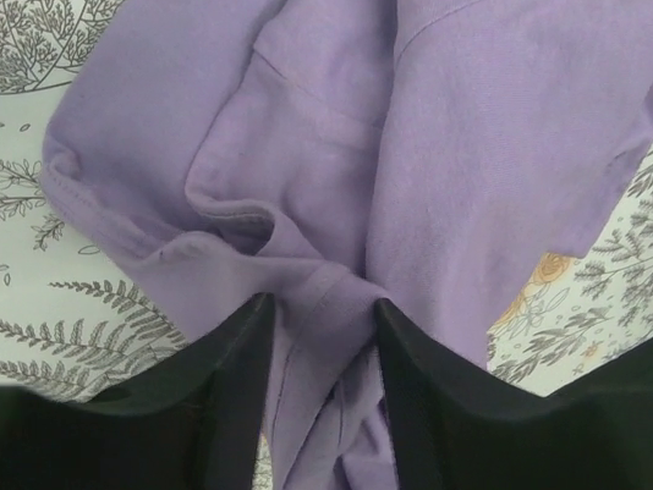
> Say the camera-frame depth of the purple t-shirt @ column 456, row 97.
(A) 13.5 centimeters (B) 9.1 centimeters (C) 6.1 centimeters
A
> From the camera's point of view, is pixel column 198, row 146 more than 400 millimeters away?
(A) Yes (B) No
B
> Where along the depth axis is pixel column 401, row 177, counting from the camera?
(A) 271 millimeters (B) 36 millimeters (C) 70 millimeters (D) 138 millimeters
D
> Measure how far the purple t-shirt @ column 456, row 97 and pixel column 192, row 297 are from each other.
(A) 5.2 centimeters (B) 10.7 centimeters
B
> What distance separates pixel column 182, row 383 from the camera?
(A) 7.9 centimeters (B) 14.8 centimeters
A
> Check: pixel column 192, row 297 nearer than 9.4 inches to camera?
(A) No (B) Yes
B
